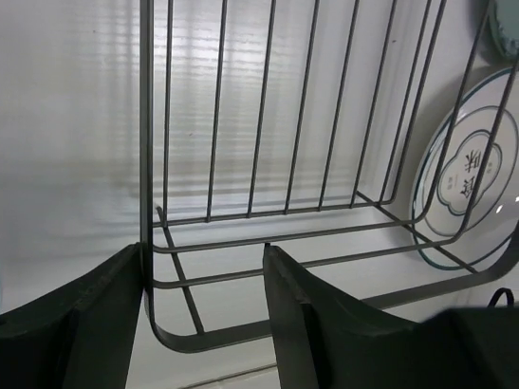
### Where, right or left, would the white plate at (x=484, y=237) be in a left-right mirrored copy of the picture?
left

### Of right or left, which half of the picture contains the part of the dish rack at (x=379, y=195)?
right

